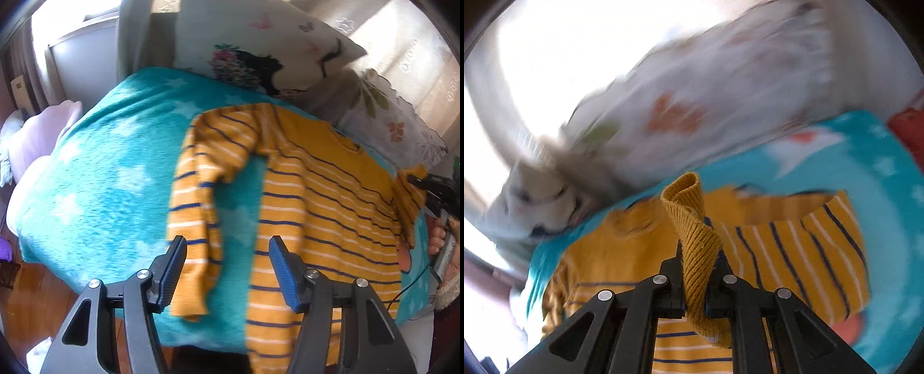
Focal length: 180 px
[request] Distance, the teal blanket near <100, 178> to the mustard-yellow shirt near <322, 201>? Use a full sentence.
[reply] The teal blanket near <100, 178> and the mustard-yellow shirt near <322, 201> sit about 34.2 cm from each other.
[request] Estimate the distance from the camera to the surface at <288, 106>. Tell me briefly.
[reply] The depth of the surface at <288, 106> is 39.3 cm.
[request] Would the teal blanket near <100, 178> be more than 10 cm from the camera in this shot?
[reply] Yes.
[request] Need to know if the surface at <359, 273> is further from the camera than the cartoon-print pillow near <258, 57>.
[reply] No.
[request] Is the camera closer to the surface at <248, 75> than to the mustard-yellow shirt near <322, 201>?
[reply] No.
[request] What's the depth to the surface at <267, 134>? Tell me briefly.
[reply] The depth of the surface at <267, 134> is 28.5 cm.
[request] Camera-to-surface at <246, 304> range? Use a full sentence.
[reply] The distance between the lens and the surface at <246, 304> is 17.5 cm.
